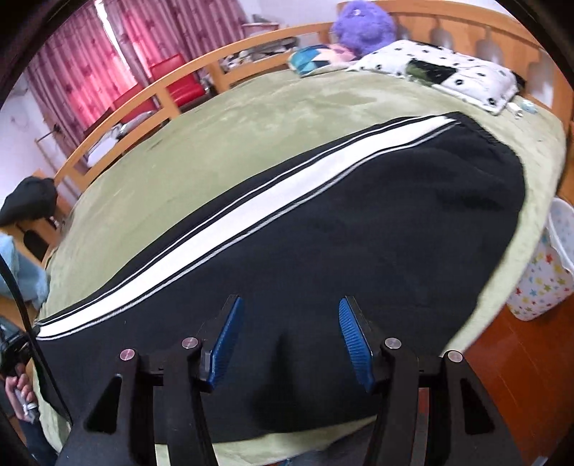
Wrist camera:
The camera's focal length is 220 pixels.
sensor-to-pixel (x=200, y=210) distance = 26.7 centimeters
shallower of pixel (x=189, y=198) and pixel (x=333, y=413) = Pixel (x=333, y=413)
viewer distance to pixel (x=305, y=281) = 19.5 centimeters
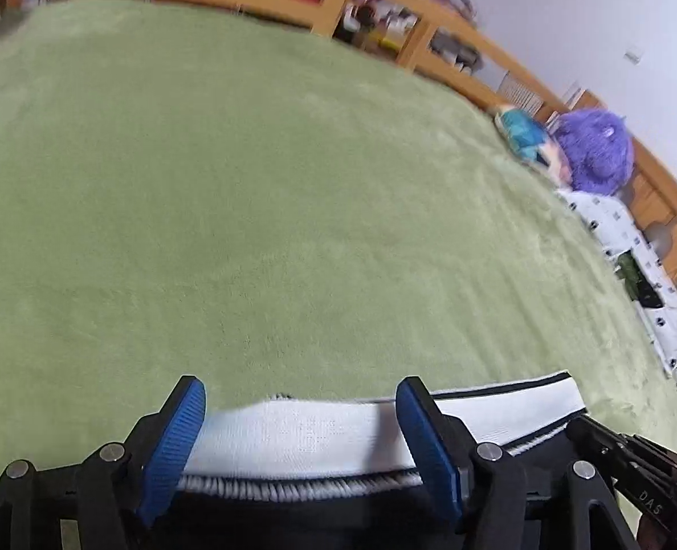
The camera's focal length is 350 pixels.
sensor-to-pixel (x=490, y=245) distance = 42.5 centimeters
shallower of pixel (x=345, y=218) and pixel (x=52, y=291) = Pixel (x=52, y=291)
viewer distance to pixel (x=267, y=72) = 49.9 centimeters
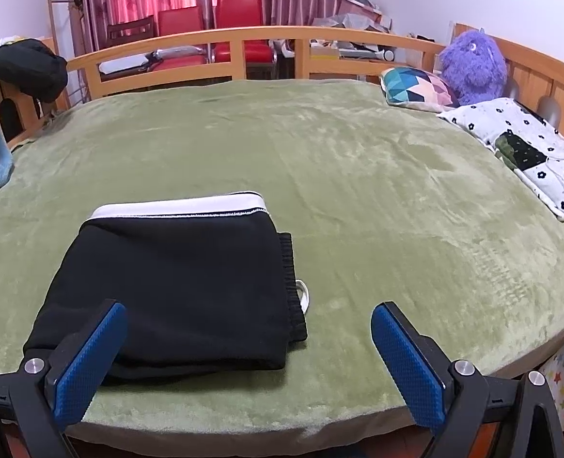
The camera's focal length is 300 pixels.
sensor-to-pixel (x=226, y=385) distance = 28.9 centimeters
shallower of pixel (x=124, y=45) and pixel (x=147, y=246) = Pixel (x=147, y=246)
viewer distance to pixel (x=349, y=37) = 108.9 centimeters
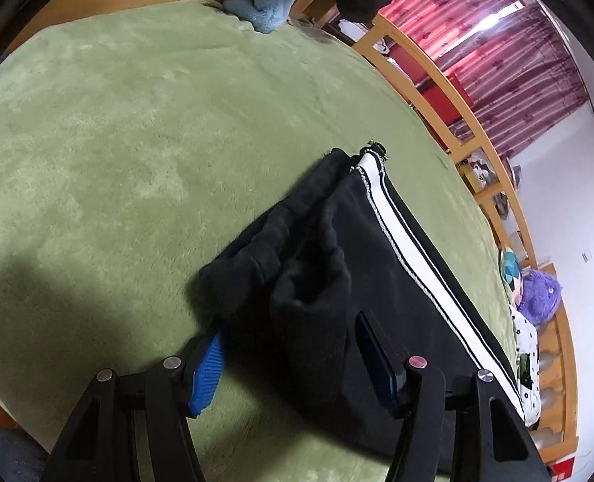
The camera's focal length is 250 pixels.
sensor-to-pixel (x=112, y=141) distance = 9.8 centimeters
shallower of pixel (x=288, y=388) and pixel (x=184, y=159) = Pixel (x=288, y=388)
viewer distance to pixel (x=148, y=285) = 8.7 centimeters
